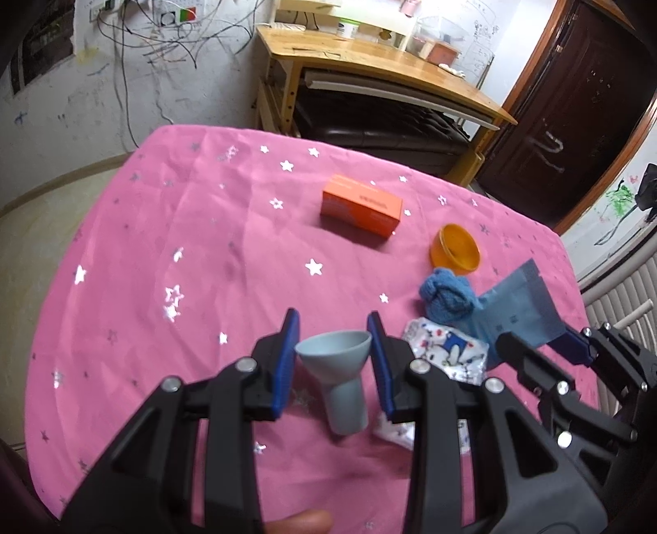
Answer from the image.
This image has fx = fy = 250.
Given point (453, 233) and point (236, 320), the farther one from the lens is point (453, 233).
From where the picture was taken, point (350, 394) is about 97 mm away.
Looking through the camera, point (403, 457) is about 105 mm away.
